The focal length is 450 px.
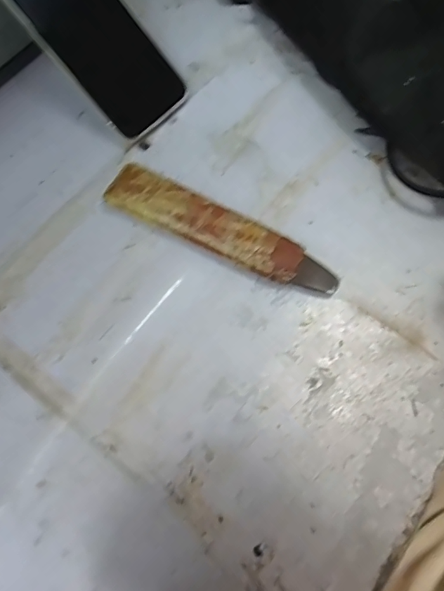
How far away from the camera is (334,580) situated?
0.279 meters

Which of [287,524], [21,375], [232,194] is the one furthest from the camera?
[232,194]

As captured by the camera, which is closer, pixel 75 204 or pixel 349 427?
pixel 349 427

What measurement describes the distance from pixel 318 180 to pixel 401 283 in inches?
4.18

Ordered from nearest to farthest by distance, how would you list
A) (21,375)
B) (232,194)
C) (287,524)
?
(287,524) → (21,375) → (232,194)

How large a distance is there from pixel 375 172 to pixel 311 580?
0.968ft

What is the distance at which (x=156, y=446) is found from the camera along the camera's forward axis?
1.003 ft

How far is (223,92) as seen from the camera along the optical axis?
0.394m

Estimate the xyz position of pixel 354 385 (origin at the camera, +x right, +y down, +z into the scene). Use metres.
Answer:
(0.093, 0.063, 0.310)

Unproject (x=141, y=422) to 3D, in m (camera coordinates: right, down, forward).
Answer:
(-0.054, 0.085, 0.311)

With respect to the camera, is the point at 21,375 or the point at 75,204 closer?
the point at 21,375

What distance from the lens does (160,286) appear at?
33.9 cm

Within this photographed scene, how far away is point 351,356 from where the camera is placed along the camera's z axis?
31.5 centimetres

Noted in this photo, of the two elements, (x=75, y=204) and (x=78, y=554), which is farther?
(x=75, y=204)

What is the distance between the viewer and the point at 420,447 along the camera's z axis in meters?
0.296

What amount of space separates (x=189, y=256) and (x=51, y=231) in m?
0.112

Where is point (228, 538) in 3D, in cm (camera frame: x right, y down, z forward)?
(0.5, 15.3, 29.0)

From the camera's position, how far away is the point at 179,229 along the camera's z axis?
33.6cm

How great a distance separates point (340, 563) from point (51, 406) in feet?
0.699

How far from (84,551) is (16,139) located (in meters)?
0.320

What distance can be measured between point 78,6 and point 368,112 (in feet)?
0.785

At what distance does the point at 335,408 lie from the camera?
30.9cm

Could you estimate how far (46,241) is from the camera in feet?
1.160
